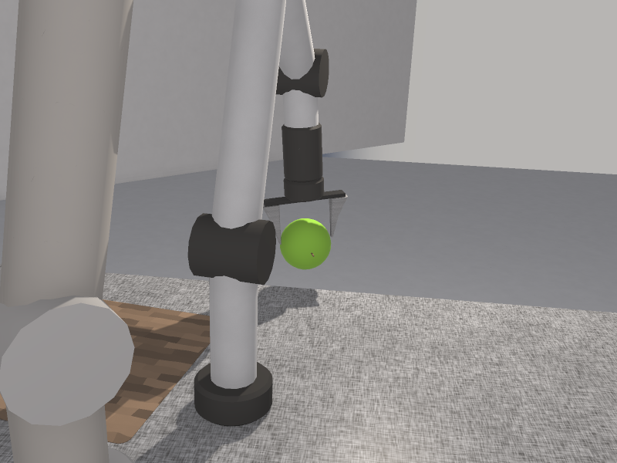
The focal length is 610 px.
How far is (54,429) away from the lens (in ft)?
1.39

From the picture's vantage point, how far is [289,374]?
2.329 feet

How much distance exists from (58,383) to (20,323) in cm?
4.9

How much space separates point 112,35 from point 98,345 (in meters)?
0.20

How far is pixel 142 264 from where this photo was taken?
9.092ft

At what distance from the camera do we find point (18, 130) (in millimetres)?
377

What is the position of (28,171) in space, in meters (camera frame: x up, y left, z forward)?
(0.037, 0.173, 0.378)

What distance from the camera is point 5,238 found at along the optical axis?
1.307 feet

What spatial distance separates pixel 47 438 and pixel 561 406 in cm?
52.2

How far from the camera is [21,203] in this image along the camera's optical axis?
15.11 inches

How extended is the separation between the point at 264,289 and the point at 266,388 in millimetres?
317

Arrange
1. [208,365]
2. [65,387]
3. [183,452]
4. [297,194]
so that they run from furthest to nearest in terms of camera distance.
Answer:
[297,194], [208,365], [183,452], [65,387]

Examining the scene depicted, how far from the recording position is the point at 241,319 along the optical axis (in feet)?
1.95

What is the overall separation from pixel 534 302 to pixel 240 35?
7.433 feet

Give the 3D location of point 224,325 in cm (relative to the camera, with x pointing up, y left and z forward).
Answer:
(-9.1, 8.1, 59.4)

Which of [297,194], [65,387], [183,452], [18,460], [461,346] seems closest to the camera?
[65,387]

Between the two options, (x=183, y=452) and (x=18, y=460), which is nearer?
(x=18, y=460)

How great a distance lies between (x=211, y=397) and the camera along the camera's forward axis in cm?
60.6

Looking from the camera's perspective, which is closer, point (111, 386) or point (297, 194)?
point (111, 386)

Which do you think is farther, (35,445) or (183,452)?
(183,452)

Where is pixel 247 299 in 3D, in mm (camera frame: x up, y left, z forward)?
(-65, 59, 590)

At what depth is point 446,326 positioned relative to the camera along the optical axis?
33.13 inches

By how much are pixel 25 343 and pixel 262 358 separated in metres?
0.39
